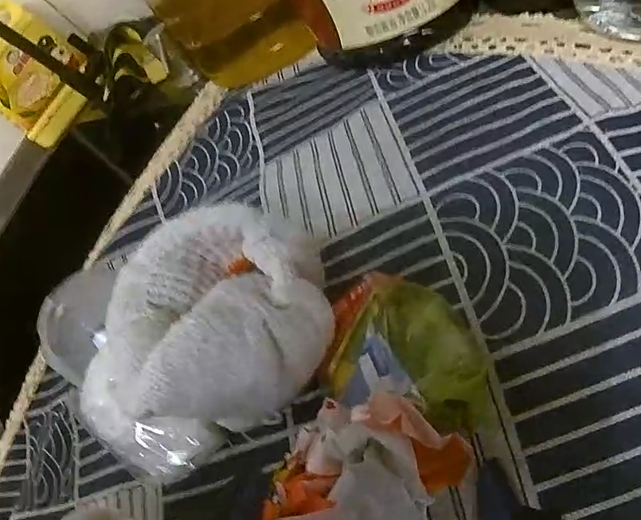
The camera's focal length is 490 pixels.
**Question:** Guess how far the green wrapper at (x=441, y=357) is from the lens. Answer in m.
**Answer:** 0.126 metres.

**Question:** Determine the additional camera distance of the black tap at (x=24, y=44) over the spot at pixel (x=33, y=483). Answer in m.
**Answer:** 0.270 metres.

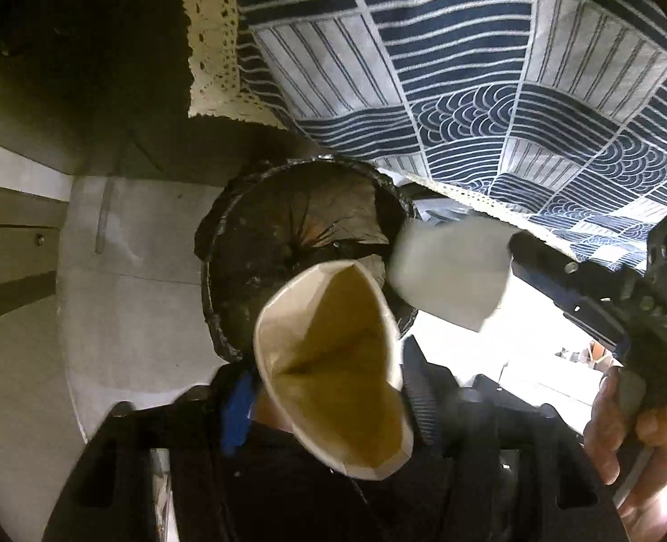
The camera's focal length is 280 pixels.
**Question:** Guess how far the blue-and-white patterned tablecloth at (x=470, y=83) is from the lens. Answer in m.
**Answer:** 0.112 metres.

**Question:** Determine the additional camera distance of the spot at pixel (x=200, y=185) over the spot at pixel (x=300, y=283). Answer in m.
**Answer:** 0.568 metres.

